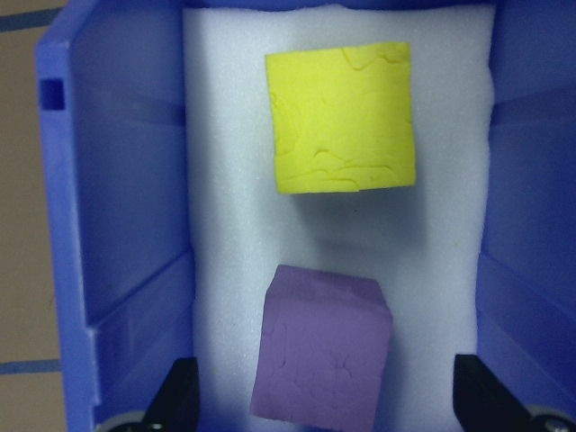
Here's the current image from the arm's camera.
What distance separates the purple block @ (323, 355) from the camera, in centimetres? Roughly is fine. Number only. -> 19
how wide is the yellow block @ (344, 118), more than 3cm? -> Yes
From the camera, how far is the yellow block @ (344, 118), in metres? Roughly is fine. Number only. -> 0.18
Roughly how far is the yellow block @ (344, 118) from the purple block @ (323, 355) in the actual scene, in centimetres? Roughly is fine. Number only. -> 11
